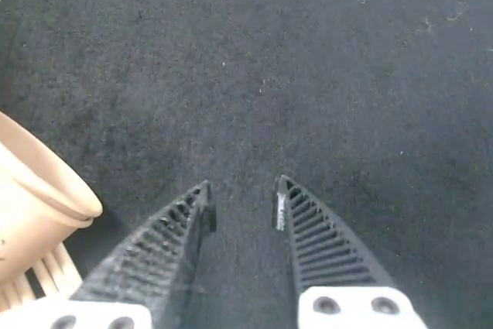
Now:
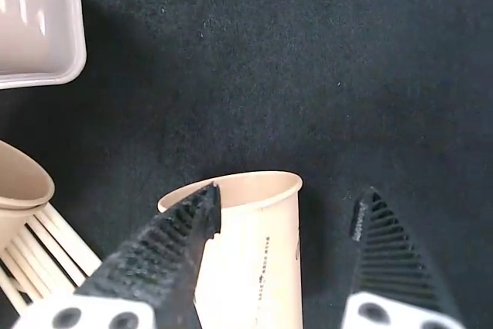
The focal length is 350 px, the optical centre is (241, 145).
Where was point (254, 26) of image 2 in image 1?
[323, 87]
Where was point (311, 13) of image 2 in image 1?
[382, 84]
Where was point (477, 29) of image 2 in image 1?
out of view
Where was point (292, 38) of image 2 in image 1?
[362, 104]
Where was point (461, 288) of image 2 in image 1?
out of view
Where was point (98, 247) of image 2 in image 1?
hidden
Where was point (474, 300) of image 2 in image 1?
out of view
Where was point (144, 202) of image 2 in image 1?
hidden
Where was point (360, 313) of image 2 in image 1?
on the gripper
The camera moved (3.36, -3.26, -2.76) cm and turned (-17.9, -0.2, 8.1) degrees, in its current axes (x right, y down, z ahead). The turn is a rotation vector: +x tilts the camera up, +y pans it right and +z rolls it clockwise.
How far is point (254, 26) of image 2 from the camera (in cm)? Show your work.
Match in image 1: (323, 87)
Lens distortion: small
With the camera's turn undone = (323, 87) rotated by (17.9, 0.2, -8.1) degrees = (315, -49)
Disparity in y = -49 - 26 = -75 px
Pixels from centre = -49 - 145 = -194 px
Depth = (focal length · move down - pixels from centre · move ahead) / disparity = (350 · (-3.26) - (-194) · (-2.76)) / (-75) = (-1141 - 535.44) / (-75) = -1676.44 / (-75) = 22.4 cm
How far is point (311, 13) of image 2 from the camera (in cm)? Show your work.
Match in image 1: (382, 84)
Lens distortion: small
With the camera's turn undone = (382, 84) rotated by (17.9, 0.2, -8.1) degrees = (381, -62)
Disparity in y = -62 - 13 = -75 px
Pixels from centre = -62 - 145 = -207 px
Depth = (focal length · move down - pixels from centre · move ahead) / disparity = (350 · (-3.26) - (-207) · (-2.76)) / (-75) = (-1141 - 571.32) / (-75) = -1712.32 / (-75) = 22.8 cm
